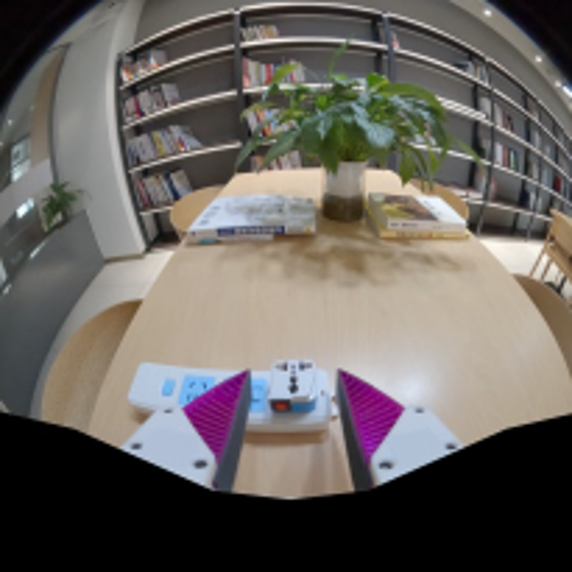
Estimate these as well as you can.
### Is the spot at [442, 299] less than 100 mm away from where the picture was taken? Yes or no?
No.

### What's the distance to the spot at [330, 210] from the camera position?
500 mm.

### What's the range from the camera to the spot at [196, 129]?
1636 mm.

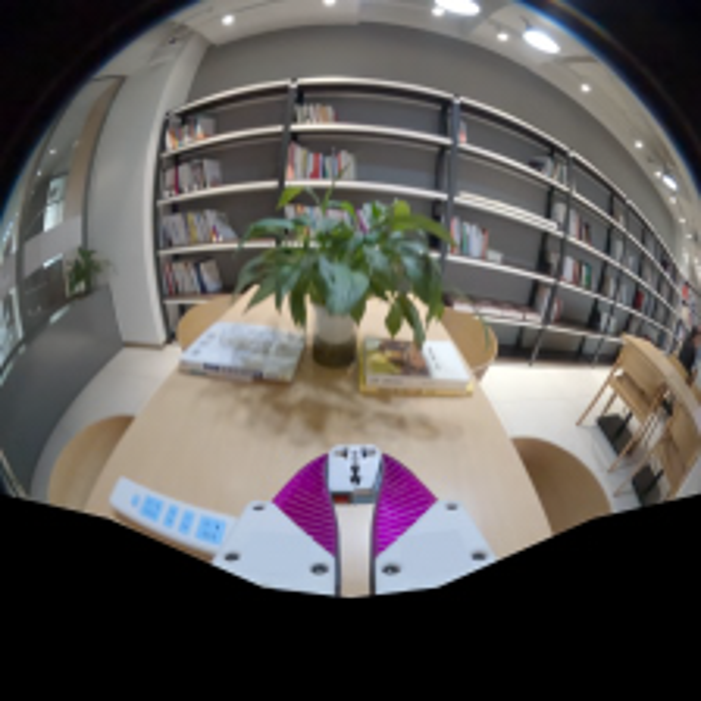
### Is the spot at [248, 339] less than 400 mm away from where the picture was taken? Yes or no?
No.

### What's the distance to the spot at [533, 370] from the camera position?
2035 mm.

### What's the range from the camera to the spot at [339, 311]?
343 mm.

